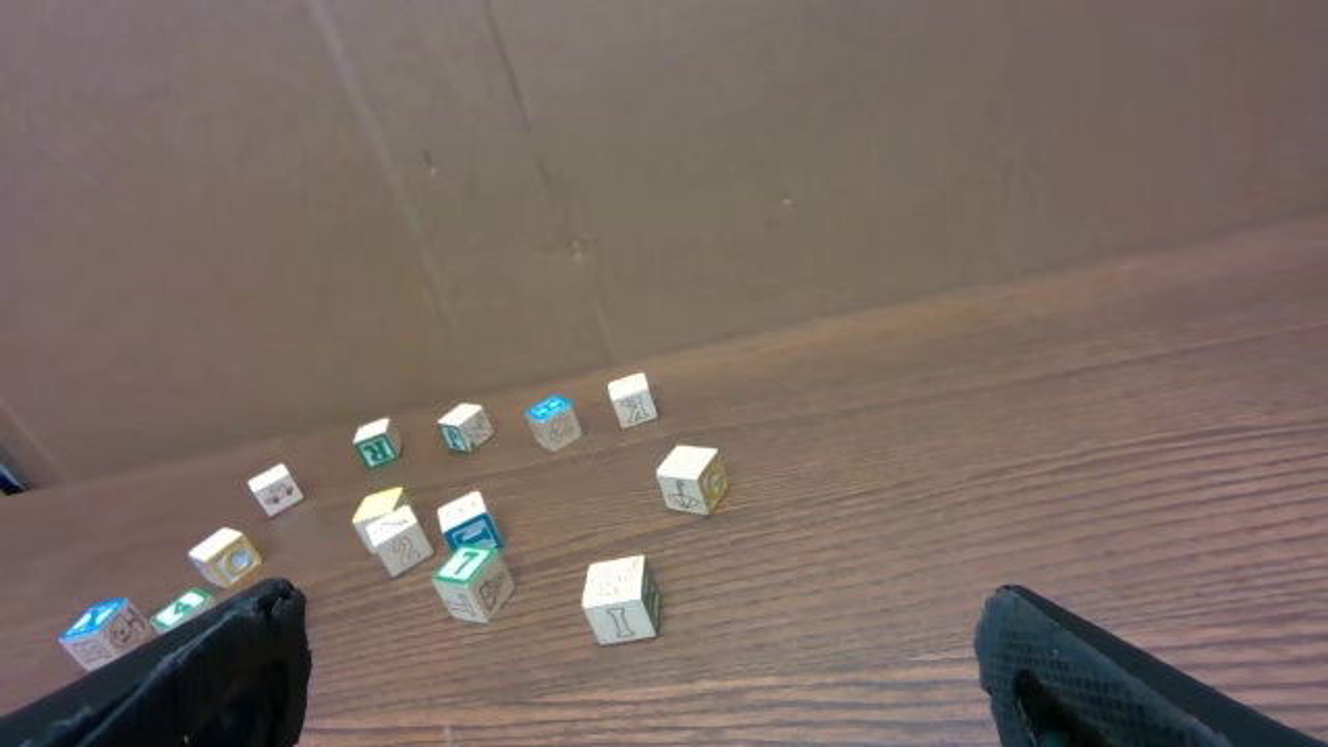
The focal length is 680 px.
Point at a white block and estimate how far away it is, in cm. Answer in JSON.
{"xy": [619, 598], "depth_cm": 32.6}
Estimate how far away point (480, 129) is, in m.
0.580
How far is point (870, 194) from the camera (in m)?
0.568
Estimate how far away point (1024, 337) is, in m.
0.492
